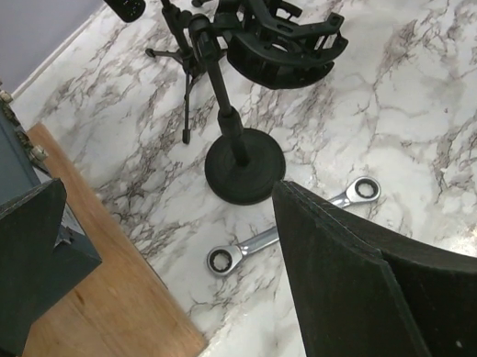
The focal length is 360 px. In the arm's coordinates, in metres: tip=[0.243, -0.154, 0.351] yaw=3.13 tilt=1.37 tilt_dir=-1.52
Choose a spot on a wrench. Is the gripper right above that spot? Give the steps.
Wrench: at (223, 258)
Where the gripper would land: (256, 285)
Error right in the picture ≈ -0.038 m
Error up in the picture ≈ 0.035 m
Picture right, in the arm's axes = (cos(yaw), sin(yaw)) = (cos(3.13), sin(3.13)) = (-1.000, 0.012)
Picture up, in the arm's axes = (-sin(yaw), cos(yaw)) = (-0.012, -1.000)
Move = error right × picture right + error up × picture up = -0.038 × (-1.000, 0.012) + 0.035 × (-0.012, -1.000) = (0.038, -0.035) m
Goal = tip + move = (0.243, -0.154) + (0.038, -0.035) = (0.281, -0.189) m
Distance to move = √(0.038² + (-0.035)²) = 0.052 m
Lined up (within 0.02 m)? 0.052 ≥ 0.02, so no
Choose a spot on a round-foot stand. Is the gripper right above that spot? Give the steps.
Round-foot stand: at (244, 186)
Where the gripper would land: (256, 285)
Error right in the picture ≈ -0.004 m
Error up in the picture ≈ 0.121 m
Picture right, in the arm's axes = (cos(yaw), sin(yaw)) = (cos(3.13), sin(3.13)) = (-1.000, 0.012)
Picture up, in the arm's axes = (-sin(yaw), cos(yaw)) = (-0.012, -1.000)
Move = error right × picture right + error up × picture up = -0.004 × (-1.000, 0.012) + 0.121 × (-0.012, -1.000) = (0.003, -0.121) m
Goal = tip + move = (0.243, -0.154) + (0.003, -0.121) = (0.246, -0.275) m
Distance to move = √(0.003² + (-0.121)²) = 0.121 m
Lined up (within 0.02 m)? 0.121 ≥ 0.02, so no
